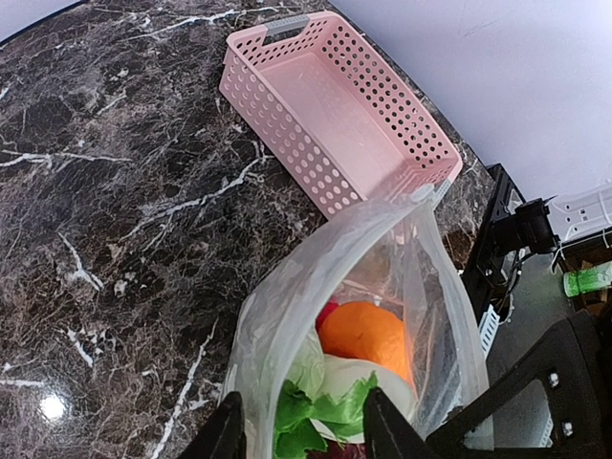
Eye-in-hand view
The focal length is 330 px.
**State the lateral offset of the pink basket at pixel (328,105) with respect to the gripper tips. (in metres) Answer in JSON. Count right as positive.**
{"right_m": 0.039}

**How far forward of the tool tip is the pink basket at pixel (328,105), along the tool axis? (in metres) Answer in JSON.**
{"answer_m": 0.419}

